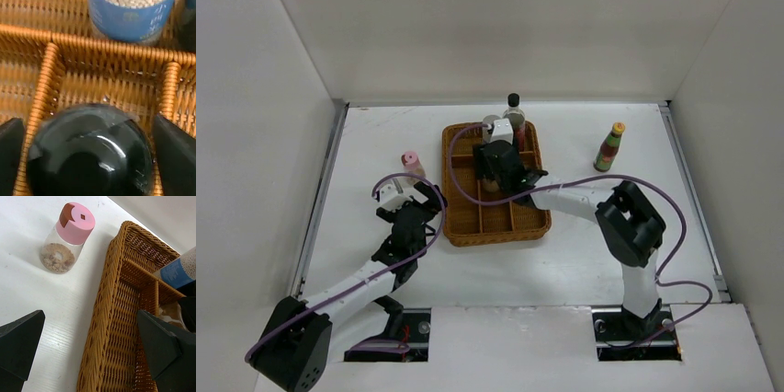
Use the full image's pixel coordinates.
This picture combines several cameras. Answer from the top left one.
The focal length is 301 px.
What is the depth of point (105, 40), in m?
0.202
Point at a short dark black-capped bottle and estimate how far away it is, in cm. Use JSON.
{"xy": [88, 162], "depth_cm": 10.3}
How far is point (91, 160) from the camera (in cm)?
10.3
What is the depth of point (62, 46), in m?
0.208
